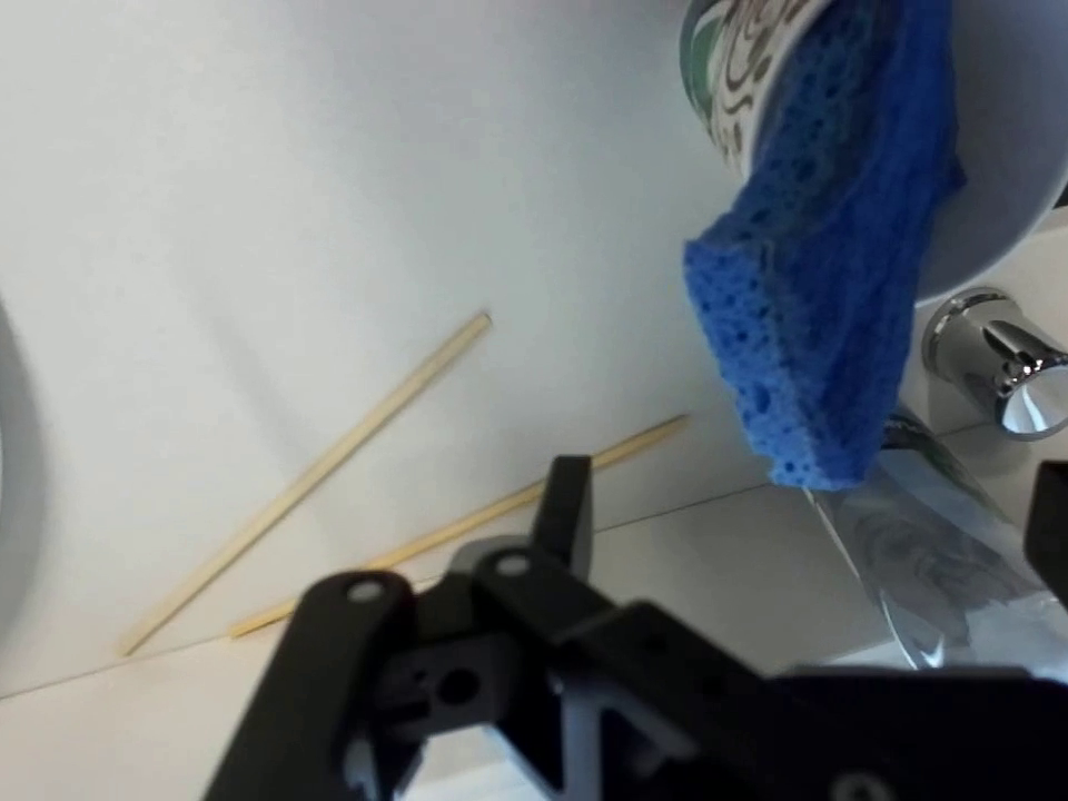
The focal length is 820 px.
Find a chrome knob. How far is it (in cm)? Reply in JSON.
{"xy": [1006, 362], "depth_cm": 32.6}
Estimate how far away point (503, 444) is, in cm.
34.3
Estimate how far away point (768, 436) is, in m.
0.168
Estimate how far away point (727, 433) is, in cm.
36.8
